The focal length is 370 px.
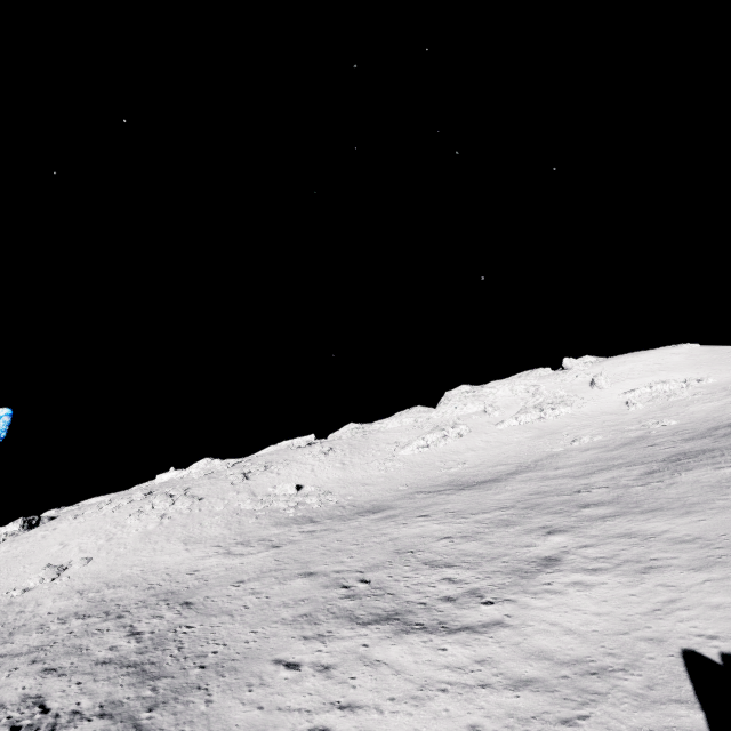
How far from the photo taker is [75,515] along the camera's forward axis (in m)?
45.8

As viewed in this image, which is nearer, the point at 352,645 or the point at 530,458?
the point at 352,645

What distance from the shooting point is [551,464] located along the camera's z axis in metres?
37.5

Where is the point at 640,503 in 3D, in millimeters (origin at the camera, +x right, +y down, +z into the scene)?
(14949, 7490, 19891)

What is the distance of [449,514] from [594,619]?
47.2ft

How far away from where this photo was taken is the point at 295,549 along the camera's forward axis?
2600 cm

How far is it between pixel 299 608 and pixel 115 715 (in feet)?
23.5

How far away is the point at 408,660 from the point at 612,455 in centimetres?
3148

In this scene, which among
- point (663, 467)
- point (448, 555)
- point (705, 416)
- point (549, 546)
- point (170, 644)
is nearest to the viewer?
point (170, 644)

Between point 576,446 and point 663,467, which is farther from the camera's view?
point 576,446

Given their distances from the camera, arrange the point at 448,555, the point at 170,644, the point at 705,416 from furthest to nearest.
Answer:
the point at 705,416 > the point at 448,555 > the point at 170,644

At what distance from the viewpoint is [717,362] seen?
179 feet

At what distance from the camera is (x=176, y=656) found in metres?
14.7

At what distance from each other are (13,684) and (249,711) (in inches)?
453

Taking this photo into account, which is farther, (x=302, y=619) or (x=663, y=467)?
(x=663, y=467)

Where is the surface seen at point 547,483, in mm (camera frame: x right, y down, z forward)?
(14361, 9319, 28812)

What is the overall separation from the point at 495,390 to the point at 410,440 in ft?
82.2

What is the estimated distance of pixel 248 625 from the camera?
53.1 ft

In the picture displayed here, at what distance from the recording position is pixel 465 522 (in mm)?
23922

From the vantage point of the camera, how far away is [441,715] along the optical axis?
9.83 meters

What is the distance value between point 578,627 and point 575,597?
1.73 m

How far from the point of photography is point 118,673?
14141 millimetres

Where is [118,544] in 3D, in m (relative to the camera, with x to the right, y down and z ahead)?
(-23.76, 17.18, 35.12)
